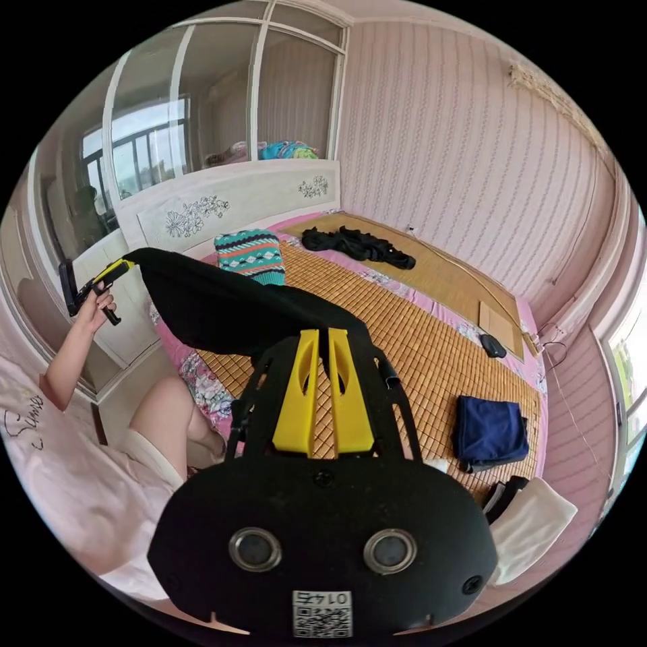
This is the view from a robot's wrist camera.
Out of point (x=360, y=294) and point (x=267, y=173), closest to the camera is point (x=360, y=294).
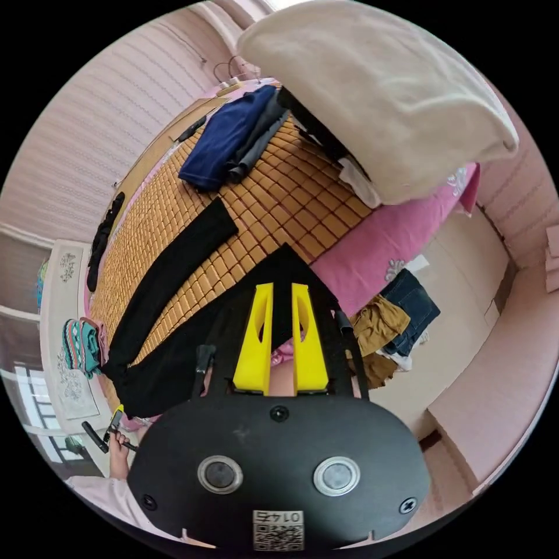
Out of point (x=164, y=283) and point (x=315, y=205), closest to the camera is point (x=315, y=205).
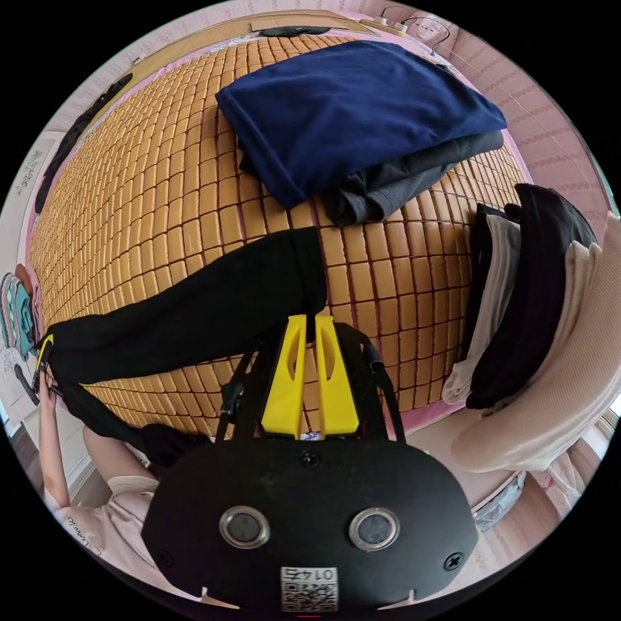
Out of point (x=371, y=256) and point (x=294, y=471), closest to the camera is point (x=294, y=471).
